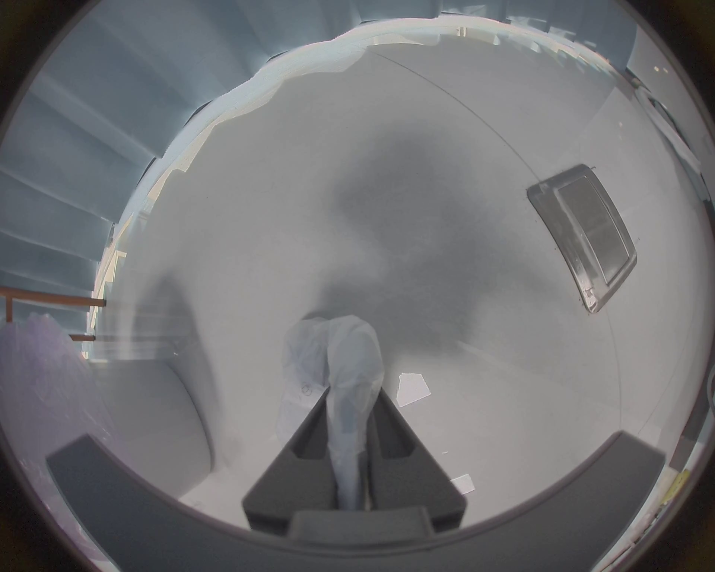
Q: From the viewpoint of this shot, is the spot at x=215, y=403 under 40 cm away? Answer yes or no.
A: yes
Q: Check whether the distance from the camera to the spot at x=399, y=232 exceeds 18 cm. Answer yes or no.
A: no
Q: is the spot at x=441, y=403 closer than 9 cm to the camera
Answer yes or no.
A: no
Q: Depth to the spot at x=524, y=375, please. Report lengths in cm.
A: 10.6 cm
